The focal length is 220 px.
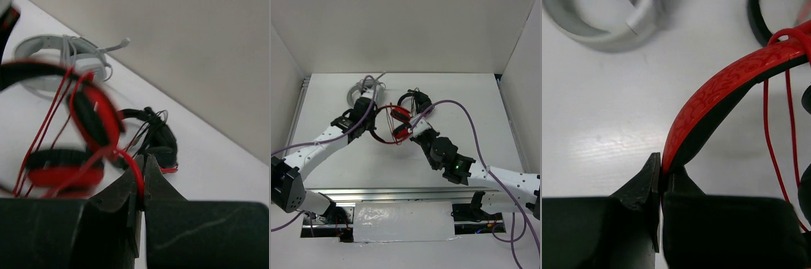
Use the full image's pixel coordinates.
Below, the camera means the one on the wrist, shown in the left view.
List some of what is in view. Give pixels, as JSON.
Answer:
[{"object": "cable", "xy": [129, 162]}]

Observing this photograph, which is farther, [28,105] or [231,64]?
[231,64]

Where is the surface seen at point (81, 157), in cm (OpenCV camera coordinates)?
(-6.1, 2.6, 26.1)

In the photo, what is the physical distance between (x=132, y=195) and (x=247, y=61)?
59.3cm

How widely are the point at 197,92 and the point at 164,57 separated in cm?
14.9

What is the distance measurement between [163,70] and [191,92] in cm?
11.0

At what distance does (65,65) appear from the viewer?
48.8cm

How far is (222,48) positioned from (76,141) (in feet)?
1.432

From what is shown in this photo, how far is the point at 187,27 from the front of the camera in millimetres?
566

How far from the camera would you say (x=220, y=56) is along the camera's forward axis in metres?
0.572

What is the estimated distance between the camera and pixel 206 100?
2.199 ft

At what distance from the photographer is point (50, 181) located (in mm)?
248

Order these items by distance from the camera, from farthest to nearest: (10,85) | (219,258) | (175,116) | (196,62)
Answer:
(175,116), (196,62), (10,85), (219,258)

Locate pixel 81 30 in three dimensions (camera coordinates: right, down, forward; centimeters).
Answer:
(-16.9, -33.2, 70.9)

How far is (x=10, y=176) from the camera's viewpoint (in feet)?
1.269

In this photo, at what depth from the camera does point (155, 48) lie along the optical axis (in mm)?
640

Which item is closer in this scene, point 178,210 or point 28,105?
point 178,210

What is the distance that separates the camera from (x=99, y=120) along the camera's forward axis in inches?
9.86
